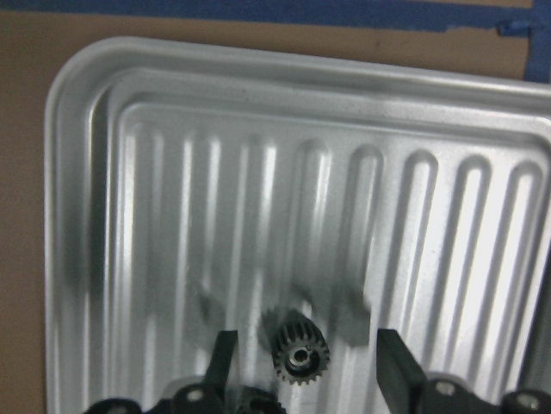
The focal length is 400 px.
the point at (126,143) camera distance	5.7 inches.
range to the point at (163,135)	5.7 inches.
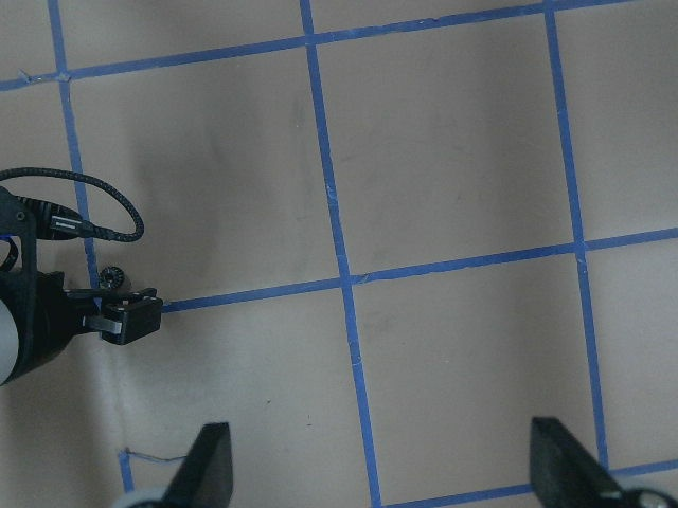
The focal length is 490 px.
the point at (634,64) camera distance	19.2 inches.
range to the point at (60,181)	19.0 inches.
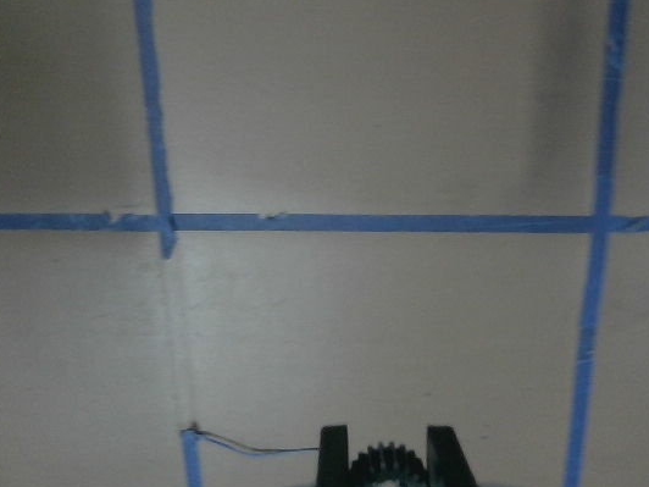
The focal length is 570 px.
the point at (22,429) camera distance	15.1 inches.
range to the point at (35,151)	13.0 inches.
